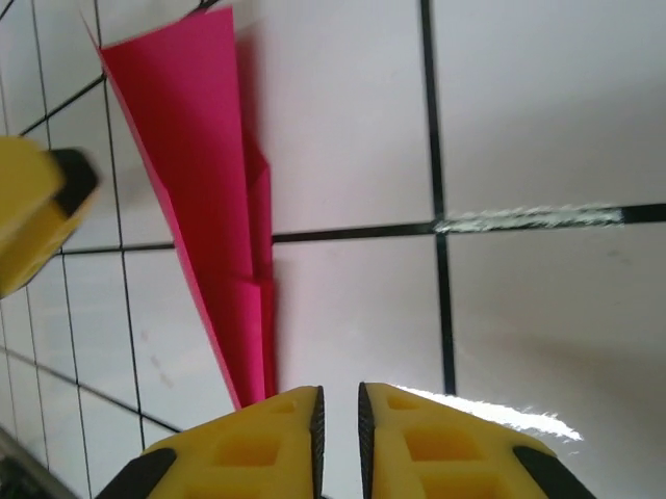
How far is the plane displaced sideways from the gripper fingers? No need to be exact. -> 6 centimetres left
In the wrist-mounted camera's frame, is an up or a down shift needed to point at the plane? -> Up
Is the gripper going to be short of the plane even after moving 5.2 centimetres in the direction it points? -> Yes
